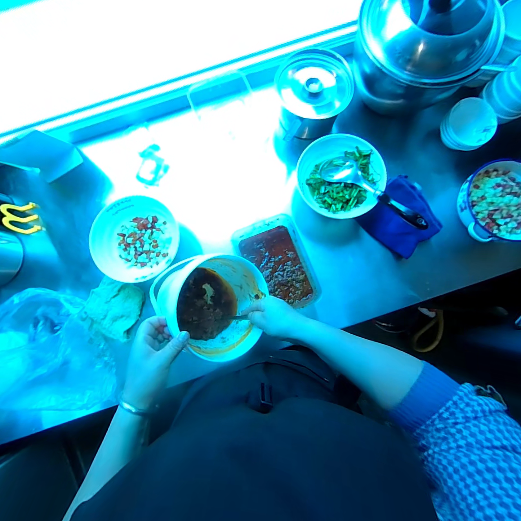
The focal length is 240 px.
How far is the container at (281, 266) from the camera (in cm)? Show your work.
Edge pixels: (259, 220), (295, 308)
Real size across the line of sight ≈ 21.9 cm
Size in the image = √((295 - 259)² + (308 - 220)²) = 95 px
Depth = focal length × real size / size in the image = 240 × 21.9 / 95 = 55.3 cm
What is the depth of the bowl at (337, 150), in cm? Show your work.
Edge pixels: (296, 177), (387, 177)
Real size across the line of sight ≈ 21.3 cm
Size in the image = 387 - 296 = 91 px
Depth = focal length × real size / size in the image = 240 × 21.3 / 91 = 56.2 cm
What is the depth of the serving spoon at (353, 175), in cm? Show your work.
Edge pixels: (320, 167), (427, 223)
Real size across the line of sight ≈ 26.3 cm
Size in the image = √((427 - 320)² + (223 - 167)²) = 121 px
Depth = focal length × real size / size in the image = 240 × 26.3 / 121 = 52.2 cm
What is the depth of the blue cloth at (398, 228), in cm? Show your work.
Edge pixels: (385, 187), (438, 232)
Real size across the line of sight ≈ 17.1 cm
Size in the image = √((438 - 385)² + (232 - 187)²) = 70 px
Depth = focal length × real size / size in the image = 240 × 17.1 / 70 = 58.6 cm
